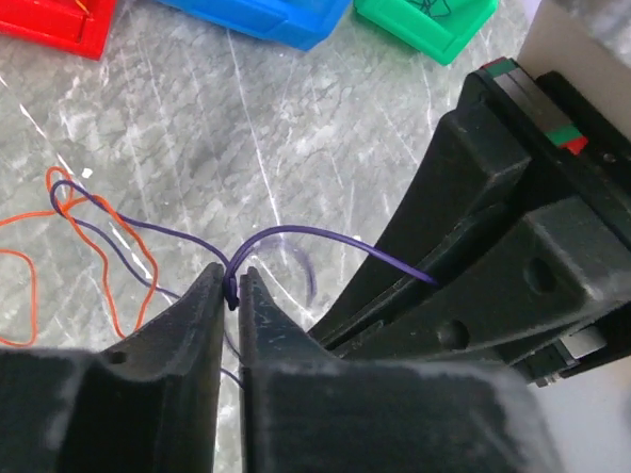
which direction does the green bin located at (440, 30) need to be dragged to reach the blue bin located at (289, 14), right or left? left
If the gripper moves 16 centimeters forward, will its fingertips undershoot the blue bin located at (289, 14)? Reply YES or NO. YES
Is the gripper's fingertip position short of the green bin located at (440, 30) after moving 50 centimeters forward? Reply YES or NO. NO
